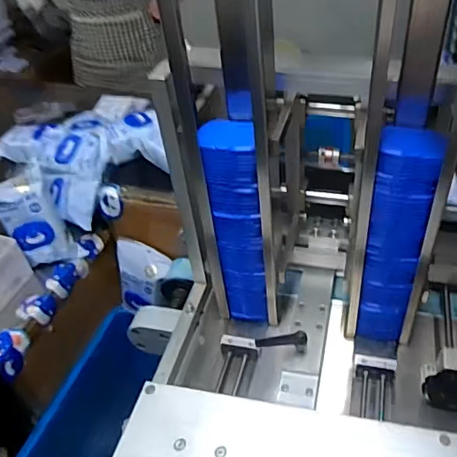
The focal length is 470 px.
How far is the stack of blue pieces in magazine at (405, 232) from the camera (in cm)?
62.7
